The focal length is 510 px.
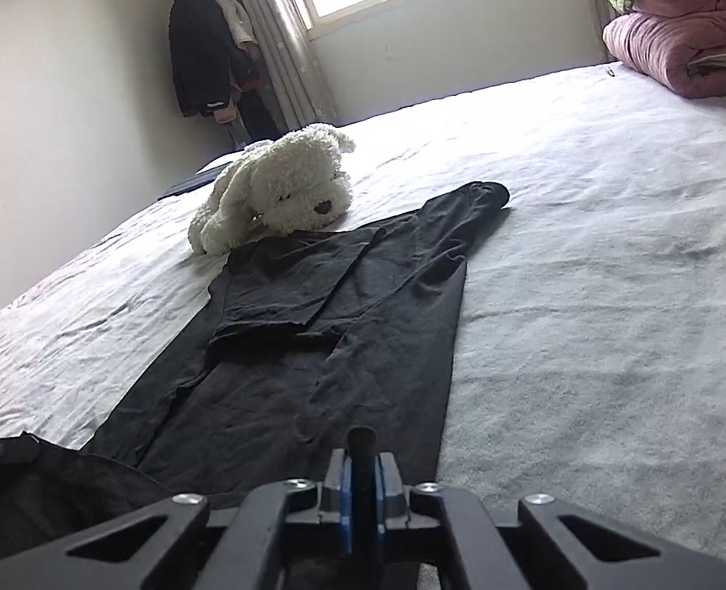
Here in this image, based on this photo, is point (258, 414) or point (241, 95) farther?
point (241, 95)

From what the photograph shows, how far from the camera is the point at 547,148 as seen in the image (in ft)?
1.91

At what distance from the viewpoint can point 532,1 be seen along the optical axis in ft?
6.57

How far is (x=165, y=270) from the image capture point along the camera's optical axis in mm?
681

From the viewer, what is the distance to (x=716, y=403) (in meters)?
0.17

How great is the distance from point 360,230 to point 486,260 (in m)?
0.16

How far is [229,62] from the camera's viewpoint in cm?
235.3

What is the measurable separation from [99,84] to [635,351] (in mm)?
2464

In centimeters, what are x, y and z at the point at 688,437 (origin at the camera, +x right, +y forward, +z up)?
(12.6, 15.9, -5.2)

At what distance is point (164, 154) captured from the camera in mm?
2361

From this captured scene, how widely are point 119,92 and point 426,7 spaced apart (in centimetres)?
155.0

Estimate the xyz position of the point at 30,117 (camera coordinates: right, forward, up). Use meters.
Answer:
(-1.366, 1.669, 0.769)

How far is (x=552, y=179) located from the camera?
470 mm

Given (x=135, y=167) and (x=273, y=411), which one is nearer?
(x=273, y=411)

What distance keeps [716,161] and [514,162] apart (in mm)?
243

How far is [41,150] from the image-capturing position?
5.643ft

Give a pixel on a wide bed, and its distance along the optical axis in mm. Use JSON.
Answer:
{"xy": [664, 296], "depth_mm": 247}

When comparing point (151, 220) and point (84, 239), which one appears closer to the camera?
point (151, 220)
